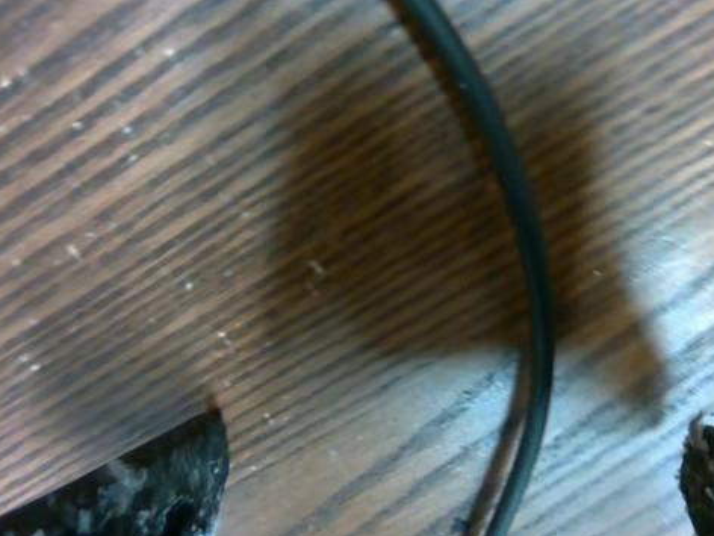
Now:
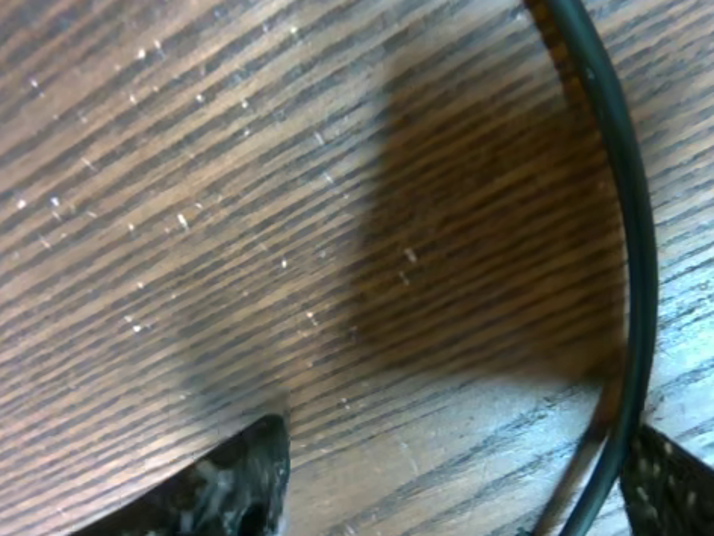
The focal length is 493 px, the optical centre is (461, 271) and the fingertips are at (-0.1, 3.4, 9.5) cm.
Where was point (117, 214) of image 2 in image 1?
out of view
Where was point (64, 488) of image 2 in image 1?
out of view
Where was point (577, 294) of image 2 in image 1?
[482, 290]
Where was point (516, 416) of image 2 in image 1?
[439, 412]
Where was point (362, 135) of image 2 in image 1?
[254, 153]
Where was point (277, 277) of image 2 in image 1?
[183, 300]
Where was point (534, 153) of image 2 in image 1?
[425, 160]
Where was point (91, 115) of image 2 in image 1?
out of view
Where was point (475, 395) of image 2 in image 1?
[397, 396]
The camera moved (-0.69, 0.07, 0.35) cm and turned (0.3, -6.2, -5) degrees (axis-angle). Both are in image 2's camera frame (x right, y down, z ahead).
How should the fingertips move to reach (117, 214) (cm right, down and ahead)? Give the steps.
Same point in image 1: out of view, so can't triangulate
Depth ≈ 8.3 cm
Right of the camera = (x - centre x) × depth / focal length = (117 - 461) × 8.3 / 493 = -5.8 cm
Down from the camera = (y - centre y) × depth / focal length = (214 - 271) × 8.3 / 493 = -1.0 cm
From the fingertips = (right, down, depth) - fingertips = (-5.8, -1.0, 8.3) - (-0.1, 3.4, 9.5) = (-5.7, -4.4, -1.2) cm
If I closed now, would that point be between the fingertips? no
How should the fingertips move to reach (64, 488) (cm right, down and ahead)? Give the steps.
Same point in image 1: out of view, so can't triangulate
Depth ≈ 10.8 cm
Right of the camera = (x - centre x) × depth / focal length = (64 - 461) × 10.8 / 493 = -8.7 cm
Down from the camera = (y - centre y) × depth / focal length = (488 - 271) × 10.8 / 493 = 4.8 cm
From the fingertips = (right, down, depth) - fingertips = (-8.7, 4.8, 10.8) - (-0.1, 3.4, 9.5) = (-8.6, 1.4, 1.3) cm
If I closed now, would that point be between the fingertips? no
